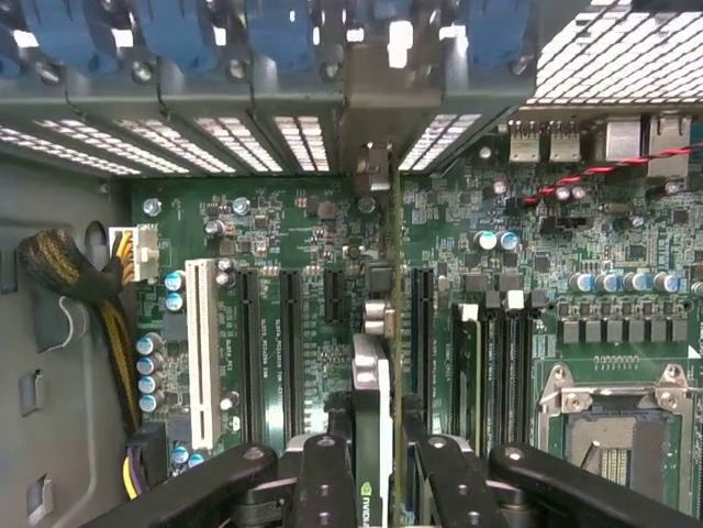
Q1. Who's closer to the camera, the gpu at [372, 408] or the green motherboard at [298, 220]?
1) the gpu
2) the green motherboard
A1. 1

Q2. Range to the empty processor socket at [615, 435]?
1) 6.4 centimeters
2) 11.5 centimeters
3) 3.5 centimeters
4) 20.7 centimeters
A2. 4

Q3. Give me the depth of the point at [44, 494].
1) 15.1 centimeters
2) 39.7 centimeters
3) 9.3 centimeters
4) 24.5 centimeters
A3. 1

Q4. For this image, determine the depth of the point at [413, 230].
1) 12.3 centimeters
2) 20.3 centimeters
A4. 2

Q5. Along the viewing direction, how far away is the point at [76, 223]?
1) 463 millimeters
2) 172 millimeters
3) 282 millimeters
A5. 2

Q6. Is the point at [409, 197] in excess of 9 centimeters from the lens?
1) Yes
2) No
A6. 1

